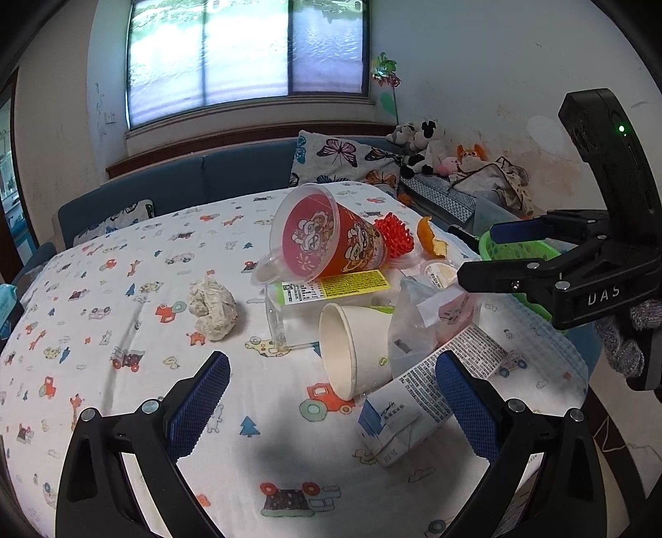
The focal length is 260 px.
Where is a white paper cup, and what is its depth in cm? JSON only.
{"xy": [352, 333], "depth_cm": 16.5}
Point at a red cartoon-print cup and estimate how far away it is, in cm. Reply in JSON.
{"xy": [318, 238], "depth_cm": 24.4}
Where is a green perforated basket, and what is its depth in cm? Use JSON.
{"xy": [527, 249], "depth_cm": 43.5}
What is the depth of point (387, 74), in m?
1.146
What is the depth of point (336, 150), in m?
1.165
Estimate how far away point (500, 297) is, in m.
0.288
